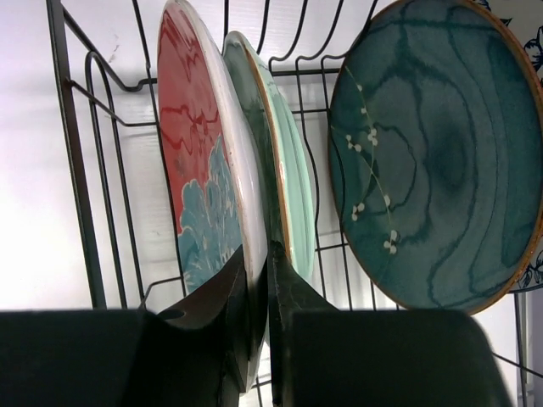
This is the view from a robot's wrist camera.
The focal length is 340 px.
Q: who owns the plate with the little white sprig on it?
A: can't tell from a photo
Q: Measure how far the surface at 194,148 and the pale green plate at 293,194 are from each other. Give it in cm. Return JSON.
A: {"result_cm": 10.0}
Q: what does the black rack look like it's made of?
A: It looks like it's made of metal wire with a black finish.
Q: Please report the distance between the lens and the surface at 277,226. Give it in cm. Return JSON.
A: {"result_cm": 13.0}
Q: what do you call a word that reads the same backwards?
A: a palindrome
Q: What's the camera depth reading for the surface at 510,195 in cm? Return JSON.
A: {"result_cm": 16.4}
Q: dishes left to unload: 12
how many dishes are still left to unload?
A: There are 12 dishes left to unload.
Q: Please tell me the depth of the pale green plate at 293,194 as seen from the camera. Give it in cm. Return JSON.
A: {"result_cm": 12.9}
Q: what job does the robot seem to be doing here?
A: handling plates in a rack
